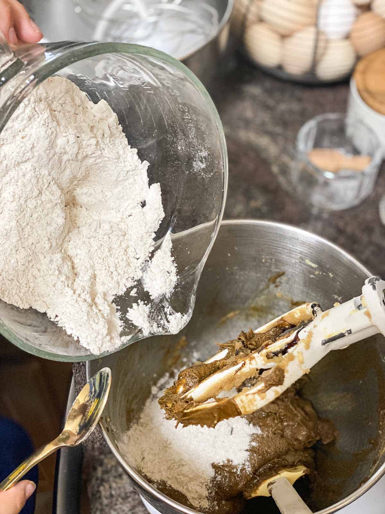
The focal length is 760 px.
<question>For my lab report, what is the width of the brown egg located at (303, 50), in millimetres?</question>
<answer>approximately 41 mm</answer>
